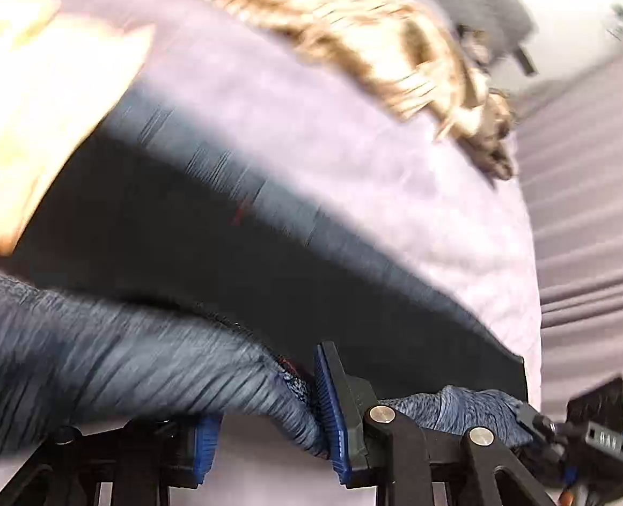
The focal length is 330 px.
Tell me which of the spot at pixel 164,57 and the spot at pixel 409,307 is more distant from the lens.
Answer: The spot at pixel 409,307
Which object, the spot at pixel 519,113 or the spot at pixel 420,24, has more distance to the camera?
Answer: The spot at pixel 519,113
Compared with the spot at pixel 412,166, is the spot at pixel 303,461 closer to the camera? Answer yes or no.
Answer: Yes
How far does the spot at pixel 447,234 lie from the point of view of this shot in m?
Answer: Approx. 0.466 meters
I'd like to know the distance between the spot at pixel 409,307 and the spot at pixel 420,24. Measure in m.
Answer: Approx. 0.529 meters
